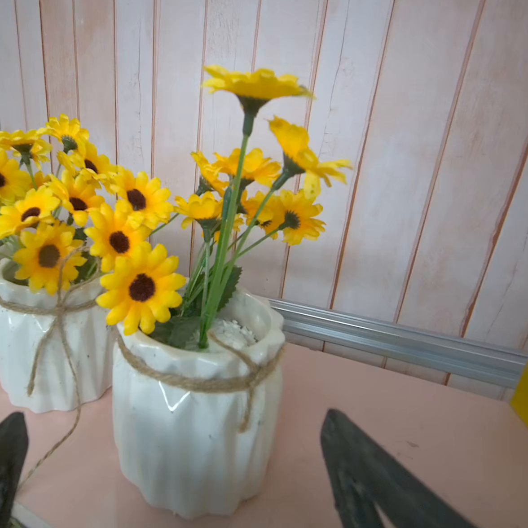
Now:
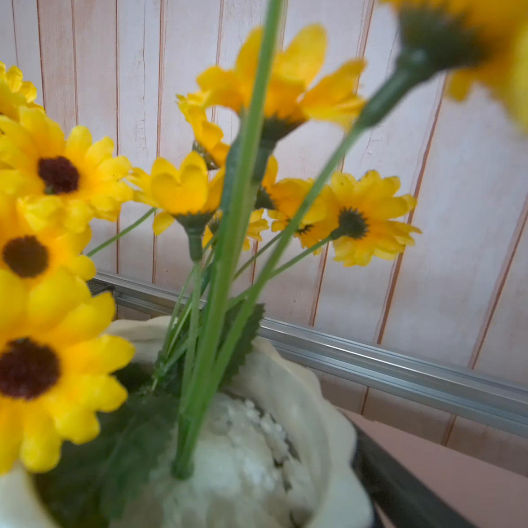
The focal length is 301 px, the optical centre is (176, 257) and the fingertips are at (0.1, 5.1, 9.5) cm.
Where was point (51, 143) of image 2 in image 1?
[130, 182]
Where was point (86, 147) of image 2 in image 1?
[145, 182]
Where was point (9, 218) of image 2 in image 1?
[111, 222]
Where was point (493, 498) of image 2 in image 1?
[386, 386]
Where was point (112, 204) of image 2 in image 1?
[166, 214]
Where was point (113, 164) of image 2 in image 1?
[161, 192]
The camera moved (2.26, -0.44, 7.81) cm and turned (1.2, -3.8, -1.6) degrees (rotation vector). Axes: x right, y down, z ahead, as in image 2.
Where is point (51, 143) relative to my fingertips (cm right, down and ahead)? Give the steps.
In image 1: (130, 182)
Lens distortion: small
With the camera's turn undone = (130, 182) rotated by (-1.2, 3.8, 1.6) degrees = (152, 188)
Shift in x = 152 - 51 = 101 px
Pixels from centre = 152 - 176 = -24 px
Depth = (focal length · move right - pixels from centre · move ahead) / shift = (301 · 2.26 - (-24) · 7.81) / 101 = (680.26 - (-187.44)) / 101 = 867.7 / 101 = 8.6 cm
Right of the camera ≈ -3.6 cm
Down from the camera ≈ -3.0 cm
Offset = (right, down, depth) - fingertips = (-3.6, -3.0, 8.6) - (0.1, 5.1, 9.5) = (-3.7, -8.1, -0.9) cm
Between the fingers? no
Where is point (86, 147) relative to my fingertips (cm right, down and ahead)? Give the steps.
In image 1: (145, 182)
Lens distortion: small
With the camera's turn undone = (145, 182) rotated by (-1.2, 3.8, 1.6) degrees = (167, 188)
Shift in x = 167 - 86 = 81 px
Pixels from centre = 167 - 176 = -9 px
Depth = (focal length · move right - pixels from centre · move ahead) / shift = (301 · 2.26 - (-9) · 7.81) / 81 = (680.26 - (-70.29)) / 81 = 750.55 / 81 = 9.3 cm
Right of the camera ≈ -2.8 cm
Down from the camera ≈ -3.2 cm
Offset = (right, down, depth) - fingertips = (-2.8, -3.2, 9.3) - (0.1, 5.1, 9.5) = (-2.9, -8.3, -0.2) cm
Between the fingers? no
